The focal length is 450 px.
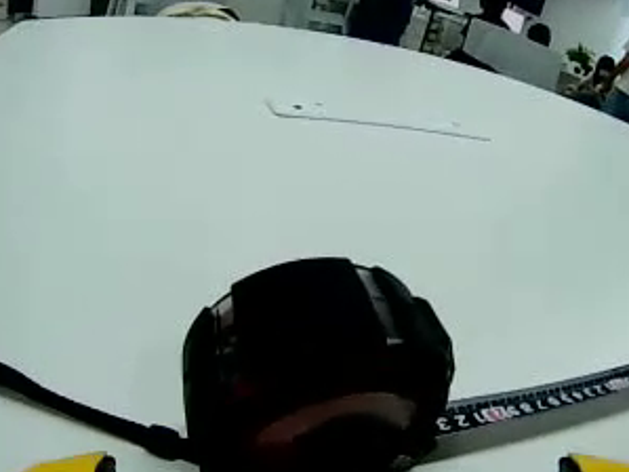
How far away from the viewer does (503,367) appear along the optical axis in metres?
0.22

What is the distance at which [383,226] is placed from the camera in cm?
31.6

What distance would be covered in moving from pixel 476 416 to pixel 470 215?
0.21 metres

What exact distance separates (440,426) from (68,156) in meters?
0.32

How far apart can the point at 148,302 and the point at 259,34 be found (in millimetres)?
767

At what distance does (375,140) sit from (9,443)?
1.366ft

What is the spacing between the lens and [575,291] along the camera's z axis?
30.2 centimetres

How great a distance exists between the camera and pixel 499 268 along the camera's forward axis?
0.30 m

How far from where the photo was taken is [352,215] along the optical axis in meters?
0.32

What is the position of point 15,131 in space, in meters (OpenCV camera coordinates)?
(-0.272, -0.097, 0.328)

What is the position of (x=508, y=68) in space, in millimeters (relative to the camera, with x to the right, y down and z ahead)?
(843, -762, 1751)

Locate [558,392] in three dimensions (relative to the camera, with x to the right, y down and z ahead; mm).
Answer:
(128, 83, 199)

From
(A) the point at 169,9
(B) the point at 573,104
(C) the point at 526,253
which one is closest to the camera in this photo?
(C) the point at 526,253

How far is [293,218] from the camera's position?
0.988ft

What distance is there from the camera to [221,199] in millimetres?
302

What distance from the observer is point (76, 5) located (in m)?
3.94

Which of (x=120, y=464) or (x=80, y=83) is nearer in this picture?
(x=120, y=464)

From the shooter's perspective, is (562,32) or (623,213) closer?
(623,213)

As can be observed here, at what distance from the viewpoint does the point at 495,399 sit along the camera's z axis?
0.19 metres

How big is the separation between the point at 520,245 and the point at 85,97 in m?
0.45

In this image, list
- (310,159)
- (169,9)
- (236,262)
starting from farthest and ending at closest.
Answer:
(169,9) → (310,159) → (236,262)

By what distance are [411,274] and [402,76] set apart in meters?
0.59

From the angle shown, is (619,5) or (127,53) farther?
(619,5)
